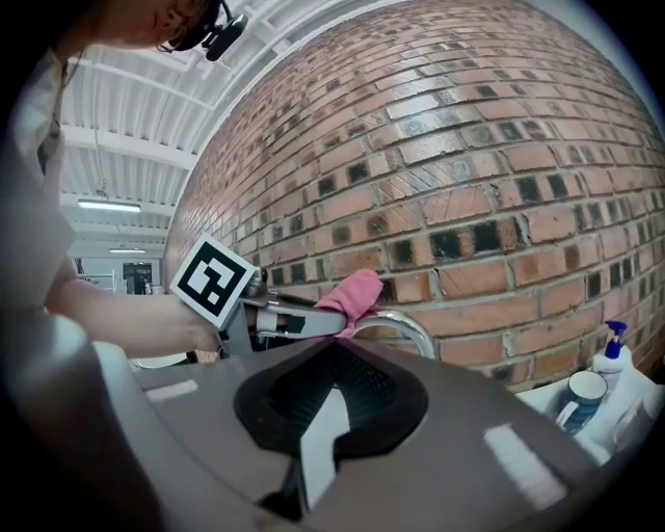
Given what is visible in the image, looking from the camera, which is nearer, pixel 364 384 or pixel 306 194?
pixel 364 384

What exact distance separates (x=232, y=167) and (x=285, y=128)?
0.381 meters

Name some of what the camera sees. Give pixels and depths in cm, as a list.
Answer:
- cloth (353, 292): 19.0 cm
- faucet spout (407, 327): 17.3 cm

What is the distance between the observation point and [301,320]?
15.9cm

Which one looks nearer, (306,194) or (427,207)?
(427,207)

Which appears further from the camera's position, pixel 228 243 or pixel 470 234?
pixel 228 243

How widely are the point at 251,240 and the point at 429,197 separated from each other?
502 mm

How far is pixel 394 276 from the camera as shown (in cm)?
26.2

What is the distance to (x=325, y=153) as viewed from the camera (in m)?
0.336

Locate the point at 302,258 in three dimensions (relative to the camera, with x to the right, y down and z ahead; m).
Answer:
(-0.075, -0.011, 0.367)

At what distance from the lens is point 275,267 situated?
1.371ft

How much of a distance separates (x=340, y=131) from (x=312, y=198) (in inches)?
7.22

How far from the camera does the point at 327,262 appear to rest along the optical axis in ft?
1.087

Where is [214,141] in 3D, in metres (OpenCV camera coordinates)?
(-0.982, -0.992, 0.901)

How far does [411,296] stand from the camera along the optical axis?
0.246m

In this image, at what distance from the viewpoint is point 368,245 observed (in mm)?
286

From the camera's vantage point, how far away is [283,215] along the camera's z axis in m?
0.403

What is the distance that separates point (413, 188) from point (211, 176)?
1.185 meters
